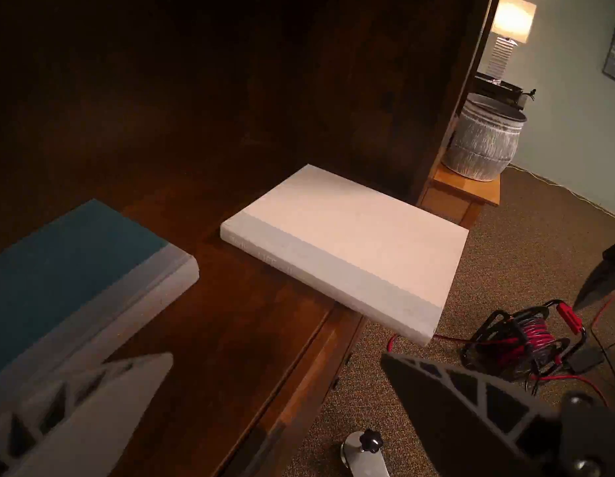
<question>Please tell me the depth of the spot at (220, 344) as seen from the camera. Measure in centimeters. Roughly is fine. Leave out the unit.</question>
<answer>26</answer>
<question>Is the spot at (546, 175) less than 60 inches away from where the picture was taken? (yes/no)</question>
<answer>no</answer>
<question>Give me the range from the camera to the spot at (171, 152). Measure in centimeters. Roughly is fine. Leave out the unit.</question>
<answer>42</answer>
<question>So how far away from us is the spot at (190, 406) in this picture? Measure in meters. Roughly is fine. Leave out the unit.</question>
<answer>0.21</answer>
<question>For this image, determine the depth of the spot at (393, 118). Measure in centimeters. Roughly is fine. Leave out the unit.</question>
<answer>44</answer>
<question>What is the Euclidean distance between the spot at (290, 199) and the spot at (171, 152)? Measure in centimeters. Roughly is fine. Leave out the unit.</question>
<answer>17</answer>
